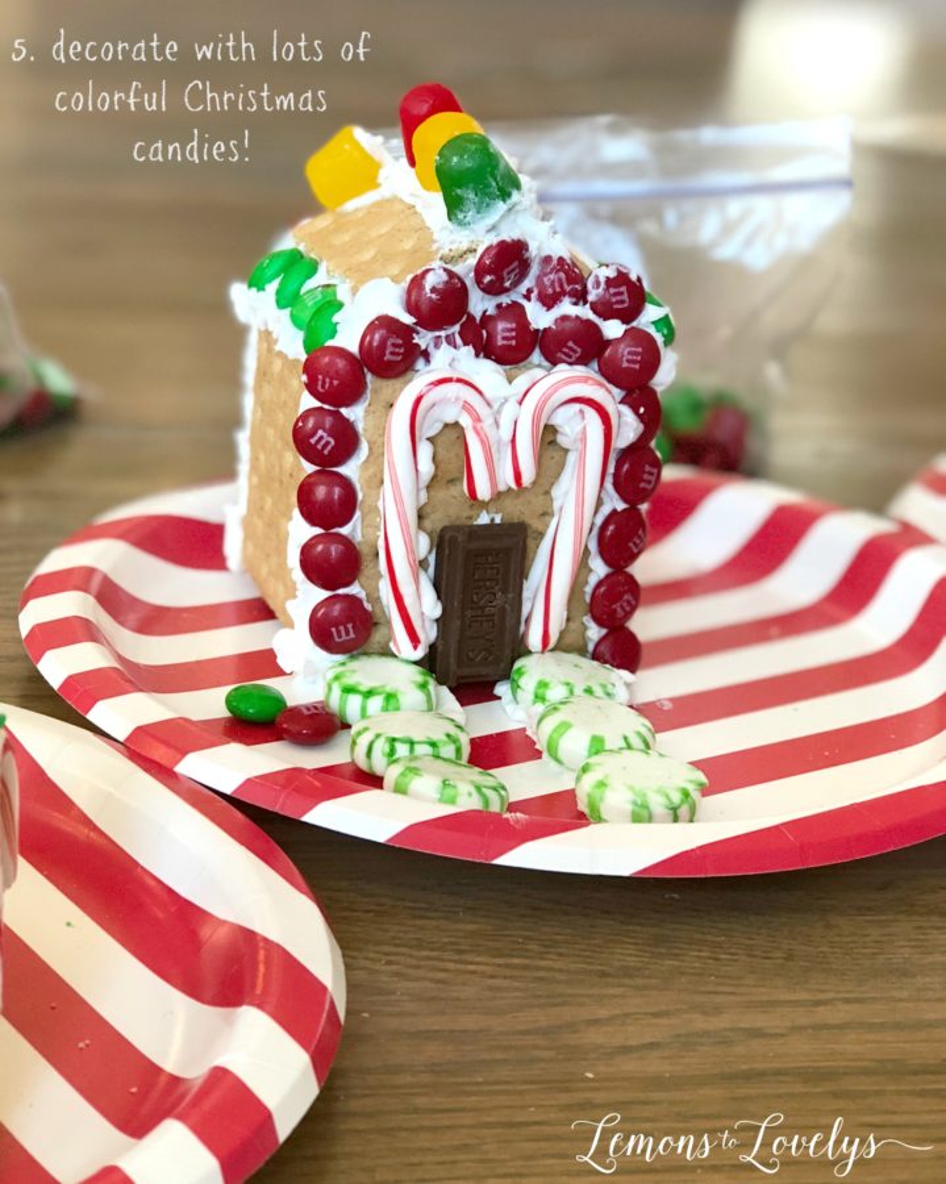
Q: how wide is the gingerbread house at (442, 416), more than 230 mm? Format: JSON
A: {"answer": false}
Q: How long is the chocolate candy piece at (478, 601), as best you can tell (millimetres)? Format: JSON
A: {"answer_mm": 35}
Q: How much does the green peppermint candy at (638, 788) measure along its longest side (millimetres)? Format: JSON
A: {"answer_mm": 25}
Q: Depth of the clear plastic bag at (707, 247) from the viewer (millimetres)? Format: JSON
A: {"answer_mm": 719}
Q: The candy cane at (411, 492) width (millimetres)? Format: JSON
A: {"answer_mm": 22}
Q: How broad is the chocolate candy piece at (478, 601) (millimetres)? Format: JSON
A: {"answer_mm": 19}
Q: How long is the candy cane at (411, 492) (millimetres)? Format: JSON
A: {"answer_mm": 61}
